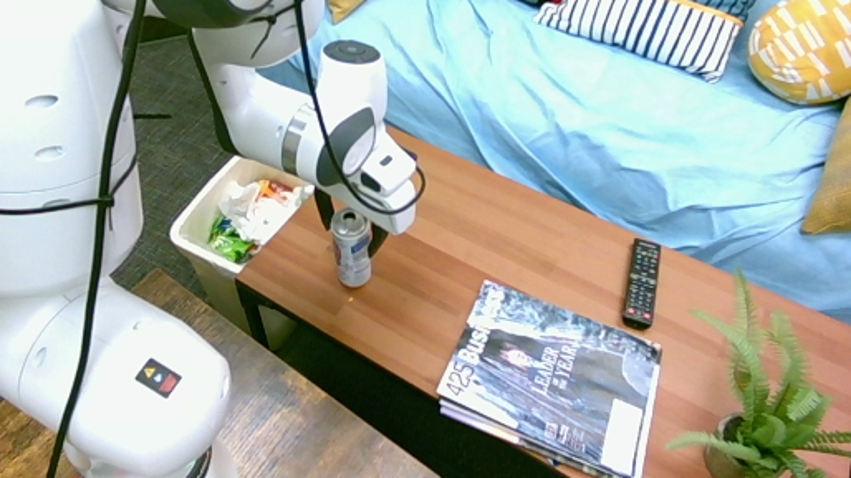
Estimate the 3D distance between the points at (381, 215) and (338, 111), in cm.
21.0
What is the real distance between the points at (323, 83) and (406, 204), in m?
0.212
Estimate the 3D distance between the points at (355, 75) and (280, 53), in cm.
20.0
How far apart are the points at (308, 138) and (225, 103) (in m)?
0.099
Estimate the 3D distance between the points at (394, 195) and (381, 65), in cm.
17.4
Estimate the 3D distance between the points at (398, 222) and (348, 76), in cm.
22.3
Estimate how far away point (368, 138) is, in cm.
75.9
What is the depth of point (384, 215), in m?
0.883
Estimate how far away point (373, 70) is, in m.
0.760
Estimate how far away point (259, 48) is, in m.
0.549
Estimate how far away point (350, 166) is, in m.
0.747
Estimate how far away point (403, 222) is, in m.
0.875
